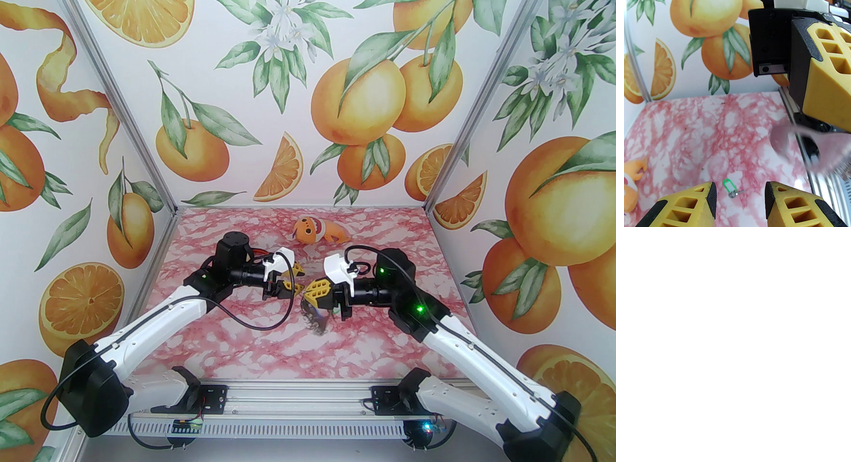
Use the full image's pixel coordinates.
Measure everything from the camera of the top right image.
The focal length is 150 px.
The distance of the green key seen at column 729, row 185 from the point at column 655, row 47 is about 660 mm.
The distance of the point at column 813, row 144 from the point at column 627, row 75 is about 855 mm.
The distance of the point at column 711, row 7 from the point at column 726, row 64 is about 274 mm.
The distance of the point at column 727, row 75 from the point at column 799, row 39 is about 641 mm.
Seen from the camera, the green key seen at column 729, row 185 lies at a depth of 356 mm.
